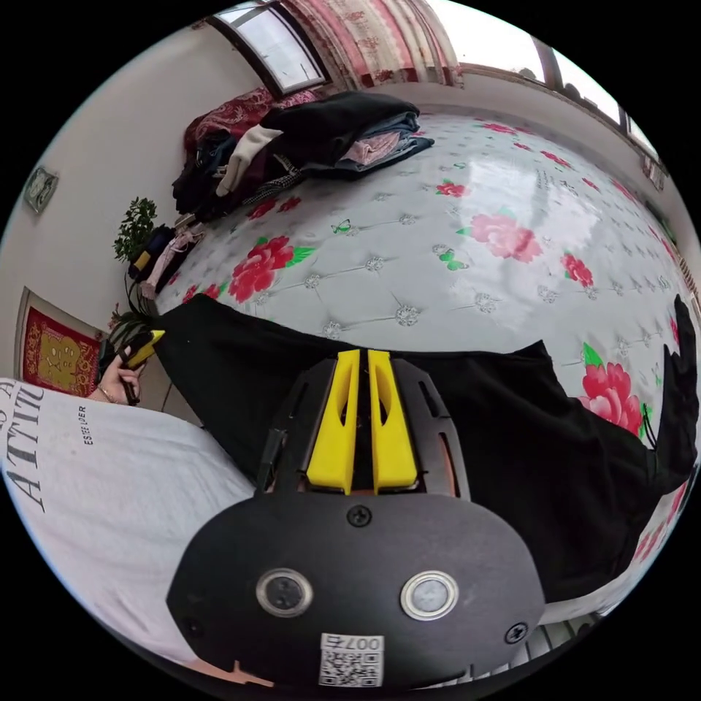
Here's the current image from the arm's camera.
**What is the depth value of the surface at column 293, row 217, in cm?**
49.8 centimetres

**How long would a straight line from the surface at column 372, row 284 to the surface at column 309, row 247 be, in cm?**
19.7 centimetres

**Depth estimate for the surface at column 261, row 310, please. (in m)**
0.392 metres

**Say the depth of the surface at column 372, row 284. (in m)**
0.329 metres

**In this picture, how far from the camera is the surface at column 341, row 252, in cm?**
37.8 centimetres

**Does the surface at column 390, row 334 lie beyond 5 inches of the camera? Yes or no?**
yes

